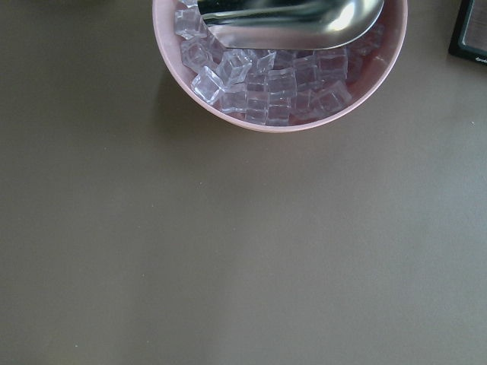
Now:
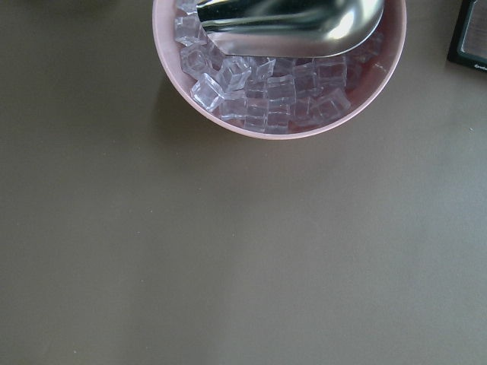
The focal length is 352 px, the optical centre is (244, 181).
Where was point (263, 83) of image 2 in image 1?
[264, 76]
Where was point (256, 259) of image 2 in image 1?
[257, 253]
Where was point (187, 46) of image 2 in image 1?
[187, 39]
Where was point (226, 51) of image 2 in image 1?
[226, 44]
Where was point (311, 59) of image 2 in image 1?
[312, 52]
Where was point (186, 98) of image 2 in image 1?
[187, 90]
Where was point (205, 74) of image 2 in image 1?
[205, 67]
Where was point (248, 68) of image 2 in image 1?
[248, 60]
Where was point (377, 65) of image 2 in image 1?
[377, 57]
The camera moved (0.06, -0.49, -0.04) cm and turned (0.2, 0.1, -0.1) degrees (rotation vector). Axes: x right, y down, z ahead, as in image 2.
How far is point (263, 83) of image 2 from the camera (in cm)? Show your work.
Same point in image 1: (264, 76)
Lens distortion: small
Corrected for the turn = (264, 76) rotated by (-0.2, -0.1, 0.1) degrees = (264, 77)
Shift in y = 77 - 83 = -6 px, too small to triangulate
Estimated depth ≈ 31.6 cm
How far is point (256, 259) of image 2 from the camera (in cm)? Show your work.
Same point in image 1: (257, 253)
Lens distortion: small
Corrected for the turn = (257, 253) rotated by (-0.2, -0.1, 0.1) degrees = (256, 254)
Shift in y = 254 - 259 = -5 px, too small to triangulate
Estimated depth ≈ 35.6 cm
